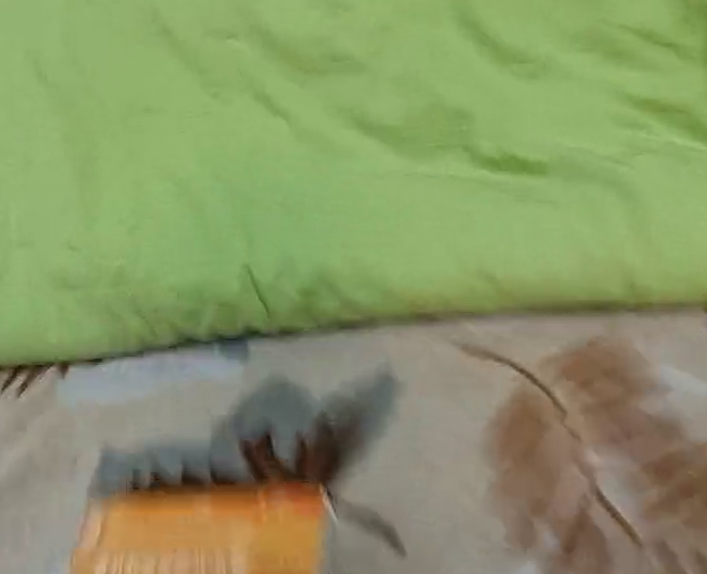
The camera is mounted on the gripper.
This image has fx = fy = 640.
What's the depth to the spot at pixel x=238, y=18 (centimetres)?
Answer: Roughly 36.8 centimetres from the viewpoint.
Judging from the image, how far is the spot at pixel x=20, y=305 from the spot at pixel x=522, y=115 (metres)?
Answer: Roughly 0.310 metres.
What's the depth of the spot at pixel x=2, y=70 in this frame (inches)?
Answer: Looks like 14.2 inches.
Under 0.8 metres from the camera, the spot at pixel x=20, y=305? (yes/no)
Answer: yes
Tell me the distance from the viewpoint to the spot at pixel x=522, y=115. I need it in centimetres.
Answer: Somewhere near 34.8 centimetres.
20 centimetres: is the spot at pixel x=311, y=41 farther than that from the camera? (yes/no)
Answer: yes
